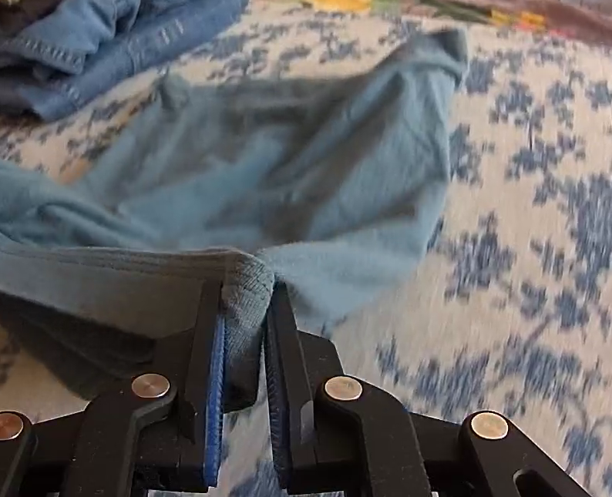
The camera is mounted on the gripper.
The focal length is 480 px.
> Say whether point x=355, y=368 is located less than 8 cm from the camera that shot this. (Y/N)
N
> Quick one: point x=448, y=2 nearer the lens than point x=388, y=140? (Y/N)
N
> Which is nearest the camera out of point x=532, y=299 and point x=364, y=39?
point x=532, y=299
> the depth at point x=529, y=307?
19.9 cm
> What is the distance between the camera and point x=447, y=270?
21.8 cm
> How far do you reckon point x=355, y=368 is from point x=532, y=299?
8.8 cm
